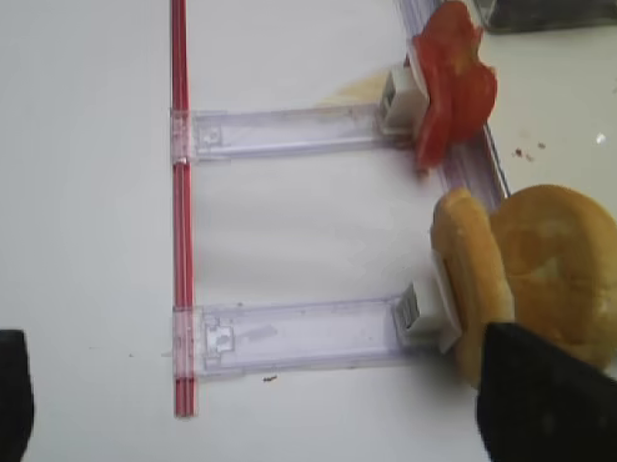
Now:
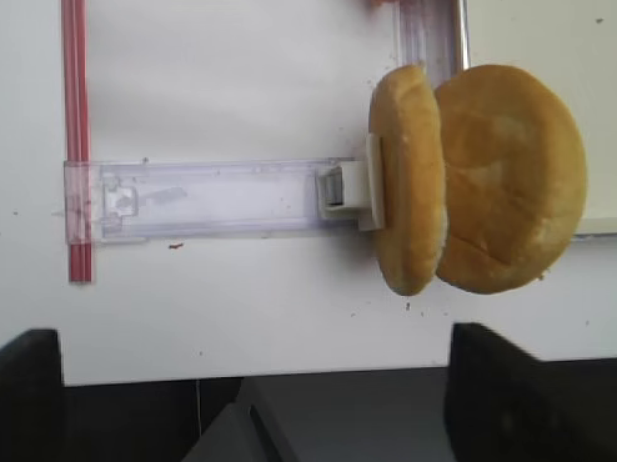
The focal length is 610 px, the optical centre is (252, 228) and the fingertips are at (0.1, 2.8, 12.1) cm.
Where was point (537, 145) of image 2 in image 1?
[580, 232]
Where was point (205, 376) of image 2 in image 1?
out of view
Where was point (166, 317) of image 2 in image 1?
[264, 448]
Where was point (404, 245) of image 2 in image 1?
[479, 326]
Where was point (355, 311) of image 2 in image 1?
[450, 439]
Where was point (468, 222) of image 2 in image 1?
[539, 318]
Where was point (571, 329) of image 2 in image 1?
out of view
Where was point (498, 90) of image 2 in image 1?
[538, 201]
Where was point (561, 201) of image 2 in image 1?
[612, 273]
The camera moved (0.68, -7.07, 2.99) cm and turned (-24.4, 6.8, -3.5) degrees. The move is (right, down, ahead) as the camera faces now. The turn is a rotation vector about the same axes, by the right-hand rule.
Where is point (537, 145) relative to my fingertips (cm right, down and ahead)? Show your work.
Same point in image 1: (580, 232)
Lens distortion: small
With the camera's turn undone = (580, 232) rotated by (24.4, -6.8, 3.5) degrees = (521, -17)
Disparity in y = -17 - 145 = -162 px
Pixels from centre = -17 - 228 = -245 px
Depth = (focal length * move down - pixels from centre * move ahead) / disparity = (610 * (-7.07) - (-245) * 2.99) / (-162) = (-4312.7 - (-732.55)) / (-162) = -3580.15 / (-162) = 22.1 cm
Right of the camera = (x - centre x) * depth / focal length = (537 - 252) * 22.1 / 610 = 10.3 cm
Down from the camera = (y - centre y) * depth / focal length = (145 - 228) * 22.1 / 610 = -3.0 cm
Offset = (right, down, depth) - fingertips = (10.3, -3.0, 22.1) - (0.1, 2.8, 12.1) = (10.2, -5.8, 10.0) cm
Between the fingers? no
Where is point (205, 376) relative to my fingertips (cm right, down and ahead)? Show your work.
Same point in image 1: out of view, so can't triangulate
Estimated depth ~ 29.6 cm
Right of the camera = (x - centre x) * depth / focal length = (205 - 252) * 29.6 / 610 = -2.3 cm
Down from the camera = (y - centre y) * depth / focal length = (376 - 228) * 29.6 / 610 = 7.2 cm
Offset = (right, down, depth) - fingertips = (-2.3, 7.2, 29.6) - (0.1, 2.8, 12.1) = (-2.4, 4.4, 17.5) cm
Between the fingers? no
